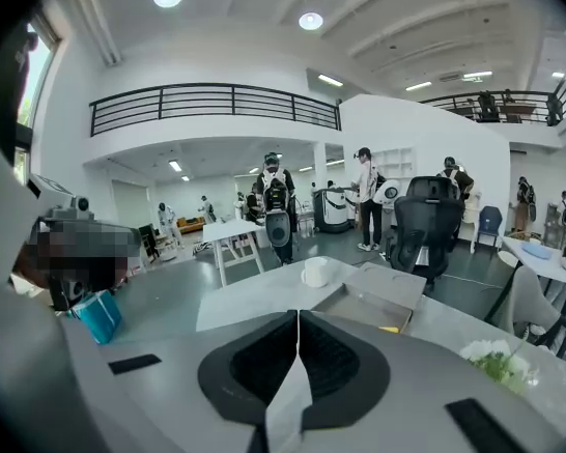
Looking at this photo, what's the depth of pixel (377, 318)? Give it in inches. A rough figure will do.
14 inches

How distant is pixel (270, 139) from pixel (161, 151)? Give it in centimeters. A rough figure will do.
271 centimeters

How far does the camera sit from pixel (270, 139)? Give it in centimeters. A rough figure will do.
340 centimeters

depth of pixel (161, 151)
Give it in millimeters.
3200 millimeters

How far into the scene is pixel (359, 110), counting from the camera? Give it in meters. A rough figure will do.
3.42 meters

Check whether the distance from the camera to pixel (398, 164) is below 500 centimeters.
yes

